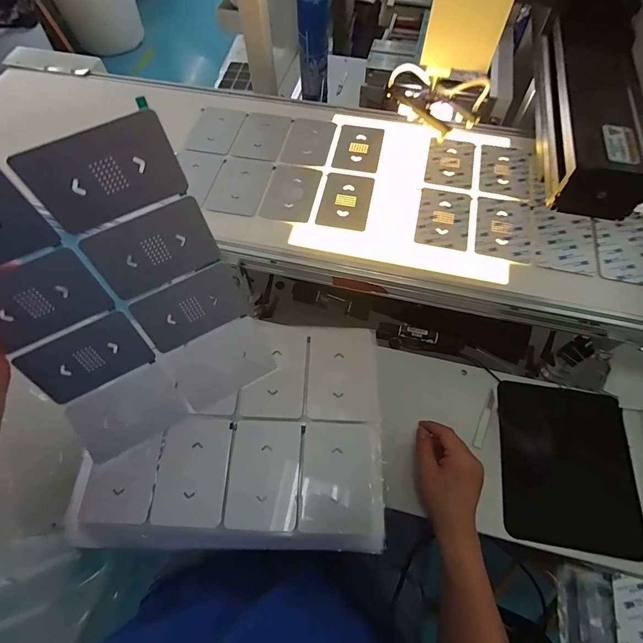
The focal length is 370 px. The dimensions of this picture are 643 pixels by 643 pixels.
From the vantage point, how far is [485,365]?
0.59 metres

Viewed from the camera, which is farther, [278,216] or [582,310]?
[278,216]

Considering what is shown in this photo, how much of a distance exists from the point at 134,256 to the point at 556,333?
0.60 m

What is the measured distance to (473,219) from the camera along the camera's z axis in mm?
530

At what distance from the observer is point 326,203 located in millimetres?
553

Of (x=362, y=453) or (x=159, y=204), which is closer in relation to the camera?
(x=159, y=204)

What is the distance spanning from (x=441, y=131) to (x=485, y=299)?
0.30 metres

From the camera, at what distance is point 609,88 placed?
448 millimetres

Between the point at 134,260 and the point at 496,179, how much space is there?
0.53m

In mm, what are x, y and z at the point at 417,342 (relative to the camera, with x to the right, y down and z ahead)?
(156, 34, 601)

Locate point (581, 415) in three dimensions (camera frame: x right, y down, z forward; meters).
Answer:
(0.384, 0.140, 0.545)

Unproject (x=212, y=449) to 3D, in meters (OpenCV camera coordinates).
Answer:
(-0.129, 0.152, 0.437)

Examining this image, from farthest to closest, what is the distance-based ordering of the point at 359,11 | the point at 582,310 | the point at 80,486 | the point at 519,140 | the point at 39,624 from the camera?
the point at 359,11 > the point at 39,624 > the point at 519,140 > the point at 582,310 > the point at 80,486

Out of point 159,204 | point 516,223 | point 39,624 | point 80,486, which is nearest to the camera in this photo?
point 159,204

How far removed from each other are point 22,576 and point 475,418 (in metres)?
1.05

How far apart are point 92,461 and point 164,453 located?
0.267ft

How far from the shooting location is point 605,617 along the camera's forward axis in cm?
42.0

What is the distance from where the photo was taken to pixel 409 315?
2.073ft

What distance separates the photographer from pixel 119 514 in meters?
0.41

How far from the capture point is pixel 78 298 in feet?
1.21

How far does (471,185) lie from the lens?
565 millimetres

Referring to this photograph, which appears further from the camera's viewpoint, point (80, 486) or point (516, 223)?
point (516, 223)

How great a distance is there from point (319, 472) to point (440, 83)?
602 millimetres
